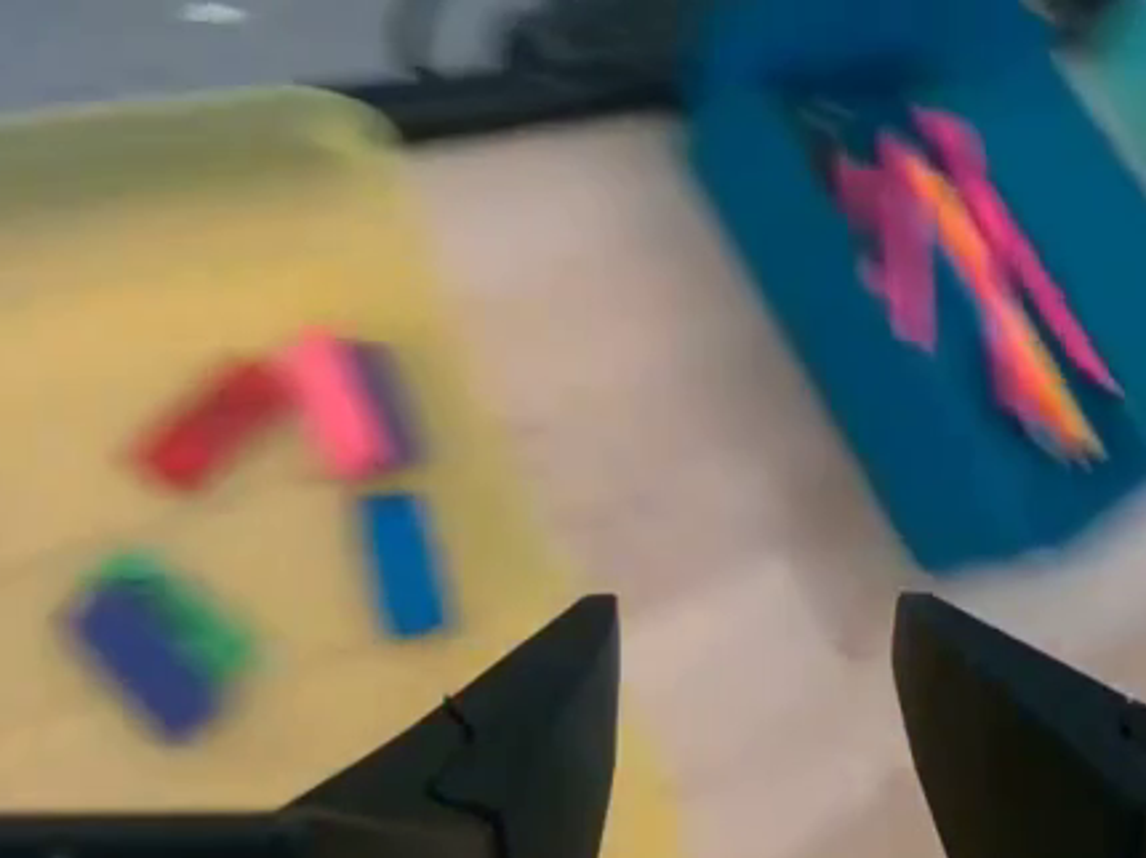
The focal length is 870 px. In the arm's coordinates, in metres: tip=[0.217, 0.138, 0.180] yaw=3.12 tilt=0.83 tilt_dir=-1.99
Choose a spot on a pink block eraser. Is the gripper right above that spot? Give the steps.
Pink block eraser: at (347, 438)
Where the gripper would land: (485, 767)
Gap right in the image ~ -0.055 m
Gap up in the image ~ 0.101 m
Image right, in the arm's axes = (cos(yaw), sin(yaw)) = (cos(3.12), sin(3.12)) = (-1.000, 0.022)
Image up, in the arm's axes = (-sin(yaw), cos(yaw)) = (-0.022, -1.000)
Move = gap right * image right + gap up * image up = -0.055 * (-1.000, 0.022) + 0.101 * (-0.022, -1.000) = (0.053, -0.102) m
Goal = tip + move = (0.217, 0.138) + (0.053, -0.102) = (0.270, 0.036) m
Distance to move = sqrt(0.053**2 + (-0.102)**2) = 0.115 m
Lined up (within 0.02 m)? 0.115 >= 0.02, so no
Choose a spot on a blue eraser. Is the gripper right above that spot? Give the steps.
Blue eraser: at (395, 518)
Where the gripper would land: (485, 767)
Gap right in the image ~ -0.037 m
Gap up in the image ~ 0.077 m
Image right, in the arm's axes = (cos(yaw), sin(yaw)) = (cos(3.12), sin(3.12)) = (-1.000, 0.022)
Image up, in the arm's axes = (-sin(yaw), cos(yaw)) = (-0.022, -1.000)
Move = gap right * image right + gap up * image up = -0.037 * (-1.000, 0.022) + 0.077 * (-0.022, -1.000) = (0.035, -0.078) m
Goal = tip + move = (0.217, 0.138) + (0.035, -0.078) = (0.252, 0.060) m
Distance to move = sqrt(0.035**2 + (-0.078)**2) = 0.085 m
Lined up (within 0.02 m)? 0.085 >= 0.02, so no
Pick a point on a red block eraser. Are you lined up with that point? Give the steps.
Red block eraser: at (187, 448)
Where the gripper would land: (485, 767)
Gap right in the image ~ -0.101 m
Gap up in the image ~ 0.091 m
Image right, in the arm's axes = (cos(yaw), sin(yaw)) = (cos(3.12), sin(3.12)) = (-1.000, 0.022)
Image up, in the arm's axes = (-sin(yaw), cos(yaw)) = (-0.022, -1.000)
Move = gap right * image right + gap up * image up = -0.101 * (-1.000, 0.022) + 0.091 * (-0.022, -1.000) = (0.099, -0.093) m
Goal = tip + move = (0.217, 0.138) + (0.099, -0.093) = (0.316, 0.045) m
Distance to move = sqrt(0.099**2 + (-0.093)**2) = 0.136 m
Lined up (within 0.02 m)? 0.136 >= 0.02, so no
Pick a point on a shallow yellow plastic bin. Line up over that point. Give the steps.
Shallow yellow plastic bin: at (81, 251)
Where the gripper would land: (485, 767)
Gap right in the image ~ -0.145 m
Gap up in the image ~ 0.155 m
Image right, in the arm's axes = (cos(yaw), sin(yaw)) = (cos(3.12), sin(3.12)) = (-1.000, 0.022)
Image up, in the arm's axes = (-sin(yaw), cos(yaw)) = (-0.022, -1.000)
Move = gap right * image right + gap up * image up = -0.145 * (-1.000, 0.022) + 0.155 * (-0.022, -1.000) = (0.142, -0.158) m
Goal = tip + move = (0.217, 0.138) + (0.142, -0.158) = (0.359, -0.020) m
Distance to move = sqrt(0.142**2 + (-0.158)**2) = 0.212 m
Lined up already (within 0.02 m)? 0.212 >= 0.02, so no
